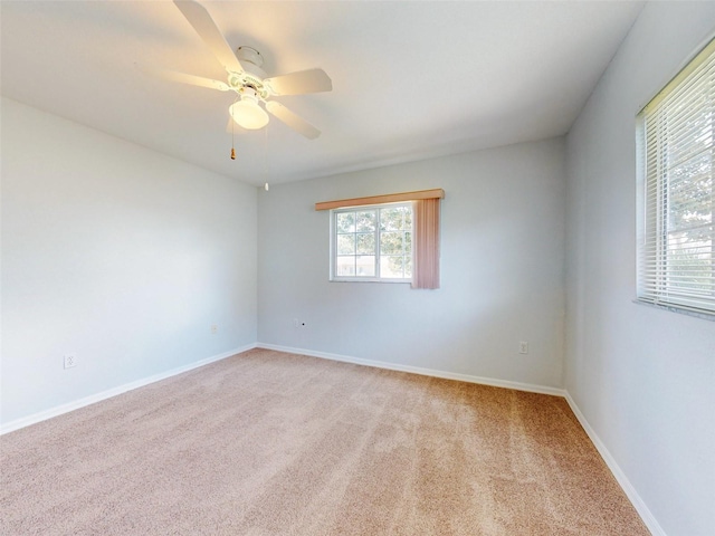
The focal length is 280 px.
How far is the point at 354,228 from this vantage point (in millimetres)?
3662

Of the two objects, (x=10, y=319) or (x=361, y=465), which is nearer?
(x=361, y=465)

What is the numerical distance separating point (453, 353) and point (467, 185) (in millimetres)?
1810

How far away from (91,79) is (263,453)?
2716 mm

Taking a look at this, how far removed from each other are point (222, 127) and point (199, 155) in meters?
0.81

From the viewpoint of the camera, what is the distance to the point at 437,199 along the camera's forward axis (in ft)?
10.1

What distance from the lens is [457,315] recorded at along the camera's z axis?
9.93ft

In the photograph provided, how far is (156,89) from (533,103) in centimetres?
272

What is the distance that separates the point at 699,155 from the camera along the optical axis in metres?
1.07

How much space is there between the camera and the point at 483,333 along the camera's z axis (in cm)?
293

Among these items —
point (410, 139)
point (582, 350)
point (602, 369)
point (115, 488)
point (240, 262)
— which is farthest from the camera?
point (240, 262)

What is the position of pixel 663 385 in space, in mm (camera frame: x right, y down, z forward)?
(1322, 510, 1215)

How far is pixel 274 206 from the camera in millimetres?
4141

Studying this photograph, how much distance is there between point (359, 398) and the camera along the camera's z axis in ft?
8.54

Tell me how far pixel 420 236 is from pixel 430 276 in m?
0.46

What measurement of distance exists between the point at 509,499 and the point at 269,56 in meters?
2.75

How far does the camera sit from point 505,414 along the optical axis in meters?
2.29

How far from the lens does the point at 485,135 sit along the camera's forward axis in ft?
8.62

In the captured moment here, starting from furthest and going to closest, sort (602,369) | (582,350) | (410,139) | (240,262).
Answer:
(240,262), (410,139), (582,350), (602,369)

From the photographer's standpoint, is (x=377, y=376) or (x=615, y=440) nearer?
(x=615, y=440)

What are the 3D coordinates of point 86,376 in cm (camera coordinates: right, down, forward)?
(-239, 96, 247)

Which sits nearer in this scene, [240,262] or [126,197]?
[126,197]

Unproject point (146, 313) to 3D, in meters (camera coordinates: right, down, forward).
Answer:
(-2.20, 0.47, 2.93)
